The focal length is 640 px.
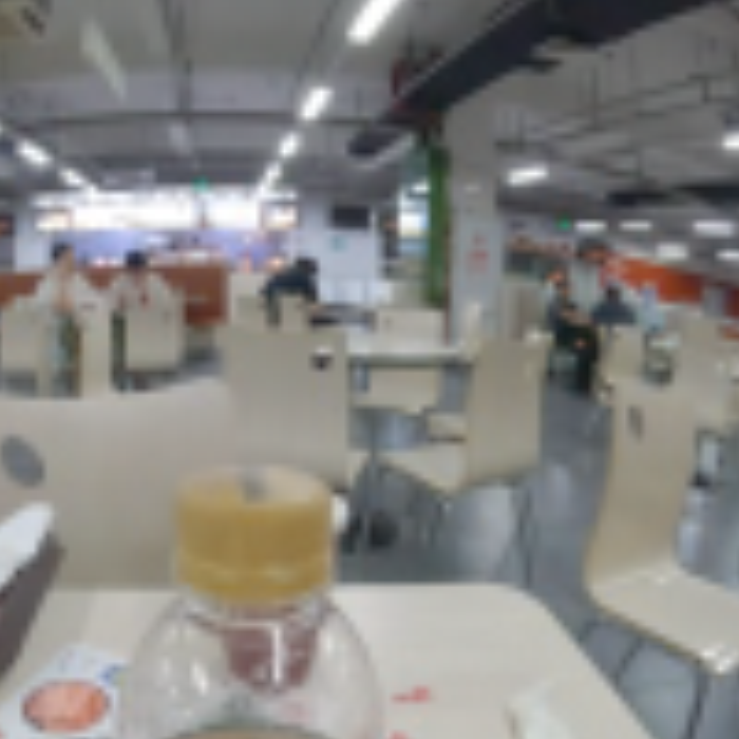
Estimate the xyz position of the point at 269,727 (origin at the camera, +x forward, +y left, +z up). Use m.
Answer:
(0.091, 0.015, -0.057)

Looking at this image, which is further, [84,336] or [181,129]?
[181,129]

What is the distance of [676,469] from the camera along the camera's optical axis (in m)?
1.355

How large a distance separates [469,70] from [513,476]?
4.335m

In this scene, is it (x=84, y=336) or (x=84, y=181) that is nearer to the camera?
(x=84, y=336)

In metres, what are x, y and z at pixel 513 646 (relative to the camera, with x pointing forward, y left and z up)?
(0.468, -0.120, -0.210)

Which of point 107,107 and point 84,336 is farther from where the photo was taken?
point 107,107

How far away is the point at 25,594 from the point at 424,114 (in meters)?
6.824

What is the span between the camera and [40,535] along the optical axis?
0.500 m

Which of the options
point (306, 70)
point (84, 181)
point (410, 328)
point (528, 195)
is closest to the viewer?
point (410, 328)

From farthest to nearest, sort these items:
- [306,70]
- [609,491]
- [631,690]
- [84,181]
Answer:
[84,181] > [306,70] > [631,690] > [609,491]

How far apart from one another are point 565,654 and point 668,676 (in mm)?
1691

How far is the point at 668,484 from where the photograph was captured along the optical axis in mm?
1345

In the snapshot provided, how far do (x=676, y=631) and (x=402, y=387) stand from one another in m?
1.747

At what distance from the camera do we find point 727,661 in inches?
38.31

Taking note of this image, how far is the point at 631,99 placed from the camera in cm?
560.4

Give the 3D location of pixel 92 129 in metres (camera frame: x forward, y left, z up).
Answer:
(7.191, 3.237, 3.195)

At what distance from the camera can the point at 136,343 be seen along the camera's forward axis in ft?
12.405

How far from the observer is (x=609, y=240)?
795.6 cm

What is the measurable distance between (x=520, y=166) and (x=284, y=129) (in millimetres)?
2895

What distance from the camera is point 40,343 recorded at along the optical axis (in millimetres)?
3399

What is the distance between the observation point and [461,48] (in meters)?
4.696

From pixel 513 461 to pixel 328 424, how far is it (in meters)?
0.602
